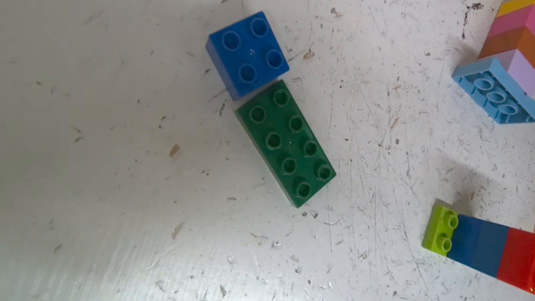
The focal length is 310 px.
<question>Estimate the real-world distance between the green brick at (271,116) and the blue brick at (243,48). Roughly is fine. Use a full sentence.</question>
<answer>The actual distance between the green brick at (271,116) and the blue brick at (243,48) is close to 4 centimetres.</answer>
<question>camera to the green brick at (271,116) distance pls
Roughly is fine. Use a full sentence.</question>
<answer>The distance from the camera to the green brick at (271,116) comes out to 17 centimetres.</answer>
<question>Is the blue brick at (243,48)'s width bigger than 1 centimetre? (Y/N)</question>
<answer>Y</answer>
